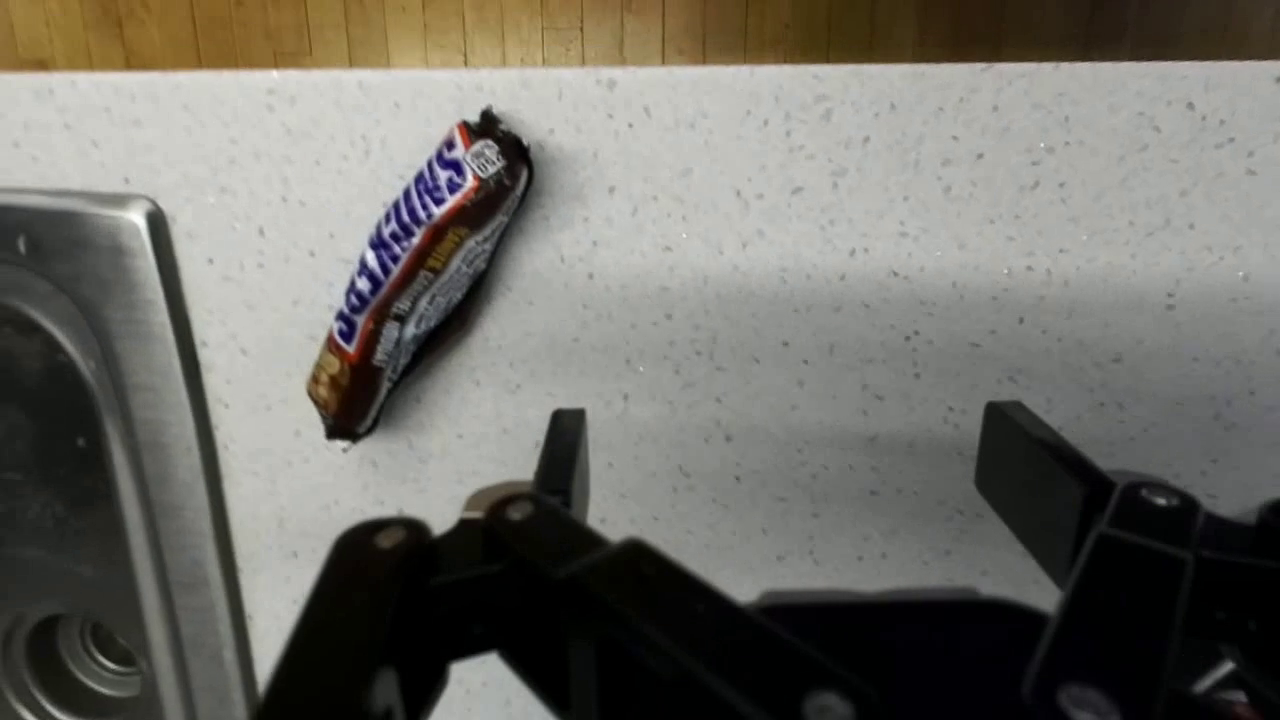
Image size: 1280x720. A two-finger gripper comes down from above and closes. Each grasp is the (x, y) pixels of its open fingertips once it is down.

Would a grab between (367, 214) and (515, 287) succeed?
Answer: Yes

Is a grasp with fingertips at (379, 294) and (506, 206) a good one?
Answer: No

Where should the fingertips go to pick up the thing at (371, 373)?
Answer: [[352, 251], [502, 310]]

